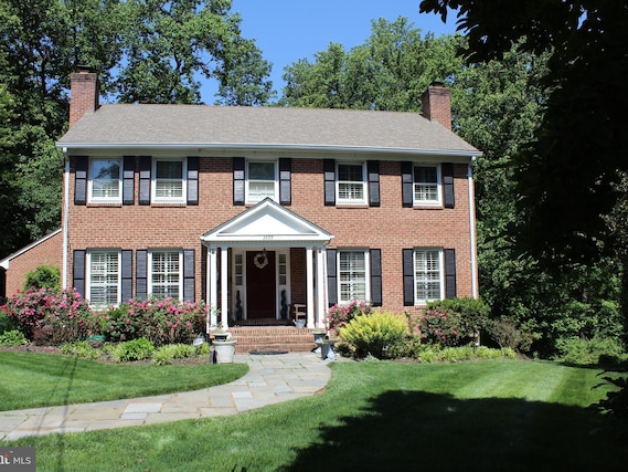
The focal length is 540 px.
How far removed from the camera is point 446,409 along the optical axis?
7306mm

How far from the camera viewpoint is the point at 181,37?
30836 millimetres

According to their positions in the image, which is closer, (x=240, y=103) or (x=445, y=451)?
(x=445, y=451)

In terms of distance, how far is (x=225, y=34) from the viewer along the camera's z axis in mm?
31609

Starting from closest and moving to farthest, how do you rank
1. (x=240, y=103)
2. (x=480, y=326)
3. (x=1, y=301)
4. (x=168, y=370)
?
(x=168, y=370)
(x=480, y=326)
(x=1, y=301)
(x=240, y=103)

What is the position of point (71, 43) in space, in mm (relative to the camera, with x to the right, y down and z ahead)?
(-12898, -10201, 28835)

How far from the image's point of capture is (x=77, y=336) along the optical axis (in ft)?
46.0

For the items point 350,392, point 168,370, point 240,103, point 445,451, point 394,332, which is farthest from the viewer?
point 240,103

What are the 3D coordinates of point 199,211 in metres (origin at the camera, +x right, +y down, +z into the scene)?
(-3.37, -0.71, 15.93)

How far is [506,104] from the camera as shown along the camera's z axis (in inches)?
852

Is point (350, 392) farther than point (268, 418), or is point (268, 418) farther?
point (350, 392)

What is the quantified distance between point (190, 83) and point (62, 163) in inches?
419

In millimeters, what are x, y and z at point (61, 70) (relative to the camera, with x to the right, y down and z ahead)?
(-13658, -8946, 29332)

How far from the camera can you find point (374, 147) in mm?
16443

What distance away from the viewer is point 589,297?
1933 cm

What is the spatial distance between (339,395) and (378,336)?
4.70 m

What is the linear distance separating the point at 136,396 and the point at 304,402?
2.58 metres

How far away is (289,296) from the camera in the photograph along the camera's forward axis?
16.8 meters

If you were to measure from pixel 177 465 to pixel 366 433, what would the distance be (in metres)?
2.15

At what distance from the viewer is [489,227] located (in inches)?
850

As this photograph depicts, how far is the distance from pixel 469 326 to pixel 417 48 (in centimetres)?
2458

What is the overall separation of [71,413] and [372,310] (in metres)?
10.3
